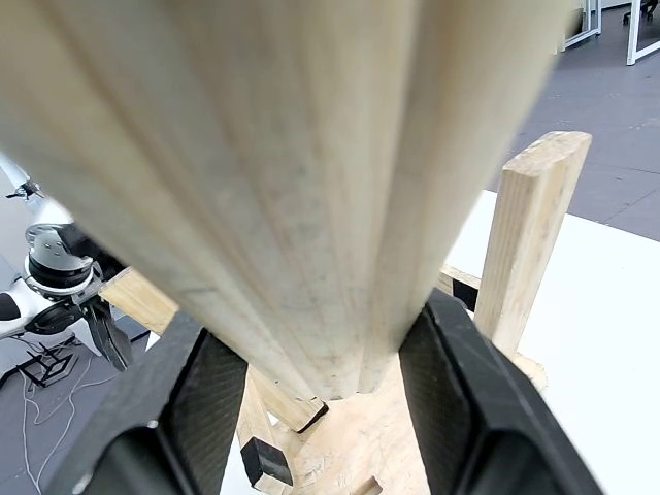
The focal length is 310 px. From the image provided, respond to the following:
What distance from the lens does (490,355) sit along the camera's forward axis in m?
0.06

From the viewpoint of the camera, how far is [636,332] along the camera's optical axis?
0.28 m

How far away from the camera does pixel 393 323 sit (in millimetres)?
72

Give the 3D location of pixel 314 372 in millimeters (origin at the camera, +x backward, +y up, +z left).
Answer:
(-86, -29, 4)

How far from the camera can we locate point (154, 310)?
22.3 cm

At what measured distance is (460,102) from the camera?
0.04 m

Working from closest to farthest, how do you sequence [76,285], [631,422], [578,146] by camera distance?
[578,146] < [631,422] < [76,285]

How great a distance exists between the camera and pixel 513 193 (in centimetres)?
13.1

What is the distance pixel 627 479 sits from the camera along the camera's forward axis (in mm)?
213

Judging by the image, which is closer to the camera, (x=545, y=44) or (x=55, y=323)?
(x=545, y=44)

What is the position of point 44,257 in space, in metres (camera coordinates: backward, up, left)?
(-0.347, 0.012, 0.313)

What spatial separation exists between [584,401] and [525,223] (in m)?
0.23

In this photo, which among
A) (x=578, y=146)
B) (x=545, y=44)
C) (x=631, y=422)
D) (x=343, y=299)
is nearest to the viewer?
(x=545, y=44)

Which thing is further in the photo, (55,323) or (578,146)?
(55,323)

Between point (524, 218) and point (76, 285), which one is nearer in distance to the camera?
point (524, 218)

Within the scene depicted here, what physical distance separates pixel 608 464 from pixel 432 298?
27.2 centimetres

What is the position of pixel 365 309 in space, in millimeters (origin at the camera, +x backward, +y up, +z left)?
(-64, -9, -8)

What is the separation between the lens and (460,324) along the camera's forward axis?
66 mm

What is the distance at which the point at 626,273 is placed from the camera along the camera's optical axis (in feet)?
1.09

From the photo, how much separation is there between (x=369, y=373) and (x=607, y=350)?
0.31 m

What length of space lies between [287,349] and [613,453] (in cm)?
29.5

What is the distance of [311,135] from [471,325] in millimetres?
52

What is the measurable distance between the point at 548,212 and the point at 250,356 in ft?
0.45
